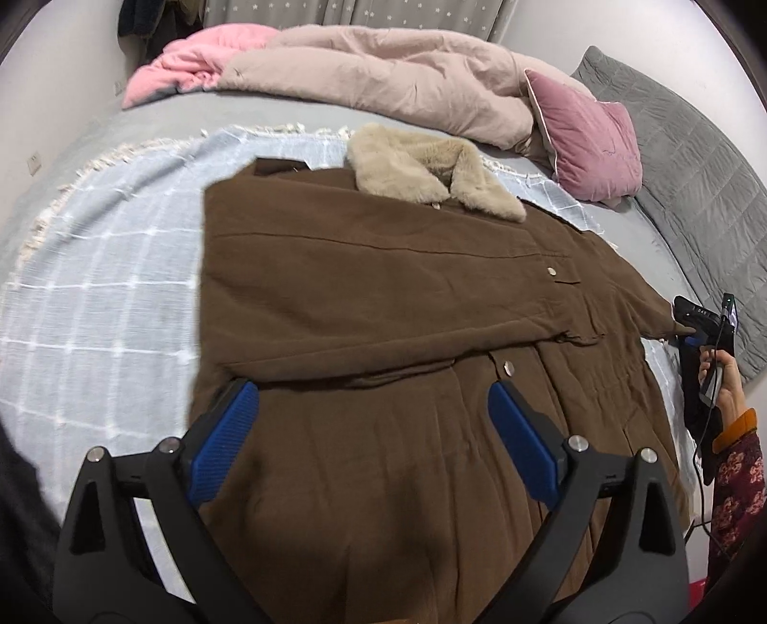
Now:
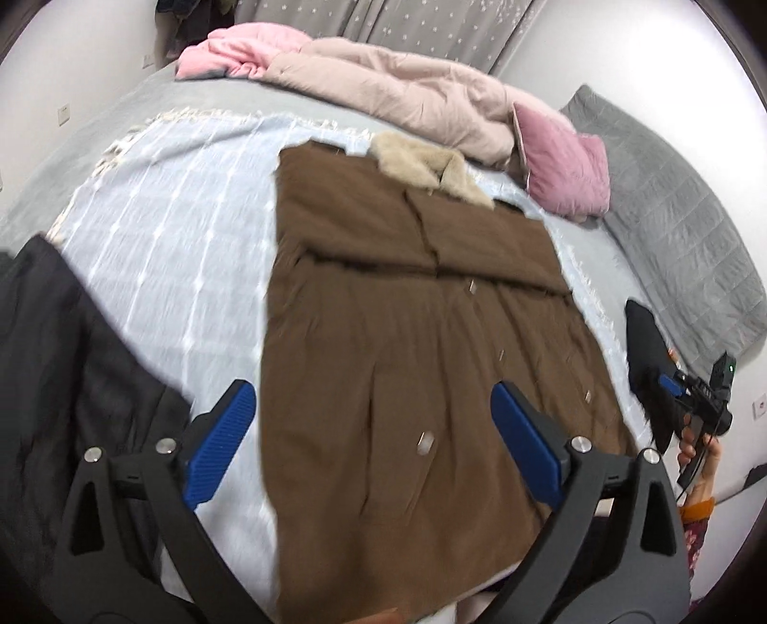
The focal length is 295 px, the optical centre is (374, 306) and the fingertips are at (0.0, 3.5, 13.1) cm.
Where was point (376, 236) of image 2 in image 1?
[348, 322]
